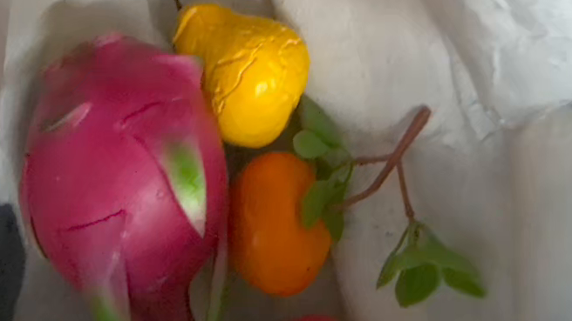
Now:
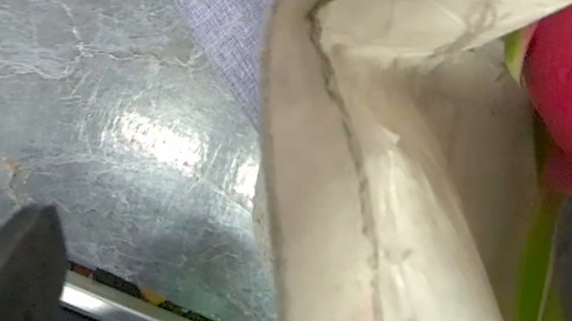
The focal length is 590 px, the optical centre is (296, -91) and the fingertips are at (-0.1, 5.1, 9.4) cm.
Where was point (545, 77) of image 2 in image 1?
[44, 245]
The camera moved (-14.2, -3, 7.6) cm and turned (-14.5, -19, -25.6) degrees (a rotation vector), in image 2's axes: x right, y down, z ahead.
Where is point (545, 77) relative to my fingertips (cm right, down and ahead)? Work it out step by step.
Same point in image 1: (44, 245)
Lens distortion: small
With the camera's turn undone = (44, 245) rotated by (14.5, 19, 25.6) degrees = (192, -25)
Shift in x = 192 − 545 = -353 px
Pixels from centre = 192 − 296 = -104 px
Depth = (focal length × move right − pixels from centre × move ahead) / shift = (590 × (-14.2) − (-104) × 7.6) / (-353) = (-8378 − (-790.4)) / (-353) = -7587.6 / (-353) = 21.5 cm
Right of the camera ≈ 9.1 cm
Down from the camera ≈ 5.8 cm
From the fingertips = (right, down, depth) − fingertips = (9.1, 5.8, 21.5) − (-0.1, 5.1, 9.4) = (9.2, 0.7, 12.1) cm
Between the fingers? no
